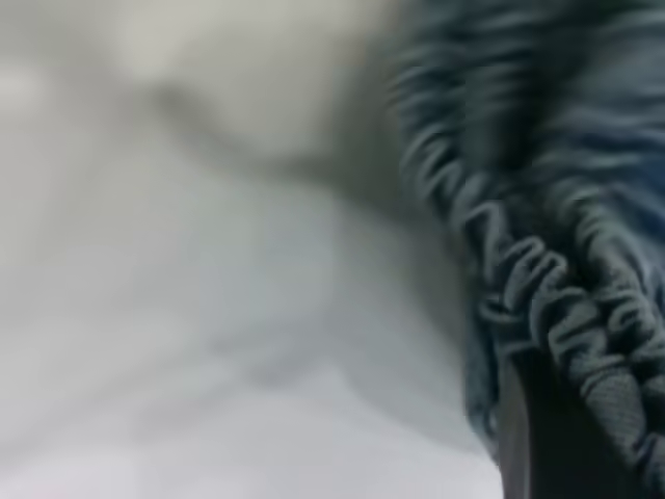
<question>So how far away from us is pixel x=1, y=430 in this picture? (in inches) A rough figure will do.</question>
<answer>approximately 6 inches</answer>
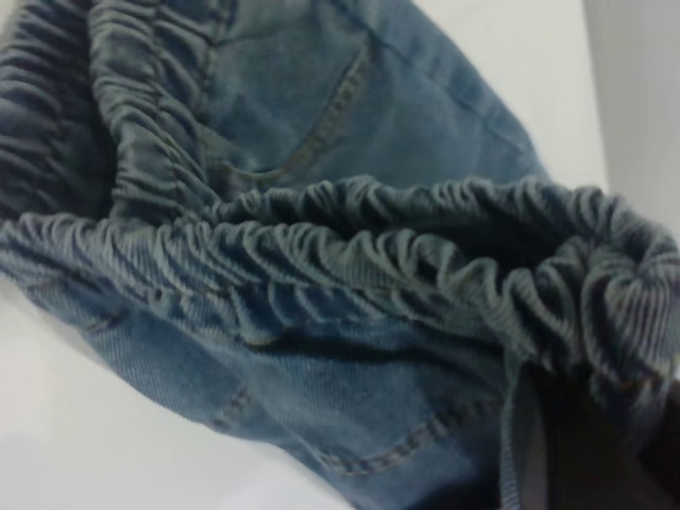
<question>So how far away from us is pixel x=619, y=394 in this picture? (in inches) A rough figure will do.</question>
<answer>approximately 4 inches</answer>
